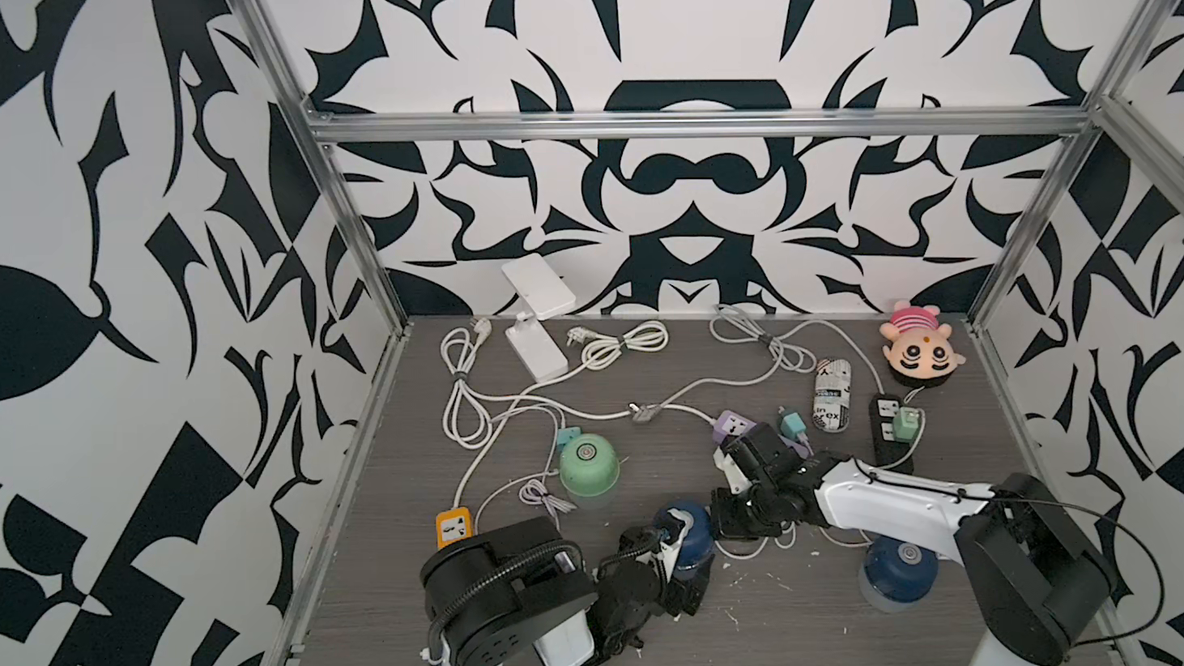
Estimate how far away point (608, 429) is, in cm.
106.0
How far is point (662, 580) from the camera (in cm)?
75.7
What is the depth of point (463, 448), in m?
1.02
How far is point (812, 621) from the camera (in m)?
0.86
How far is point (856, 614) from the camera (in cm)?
86.6
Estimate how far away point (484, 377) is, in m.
1.13
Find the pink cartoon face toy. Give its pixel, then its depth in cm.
(918, 350), 106.5 cm
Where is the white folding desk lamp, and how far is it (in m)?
(543, 296), 0.910 m
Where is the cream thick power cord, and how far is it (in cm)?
(644, 412), 104.9 cm
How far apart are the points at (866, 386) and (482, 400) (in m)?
0.69
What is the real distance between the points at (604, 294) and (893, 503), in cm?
78.5
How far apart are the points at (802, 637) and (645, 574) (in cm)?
27.9
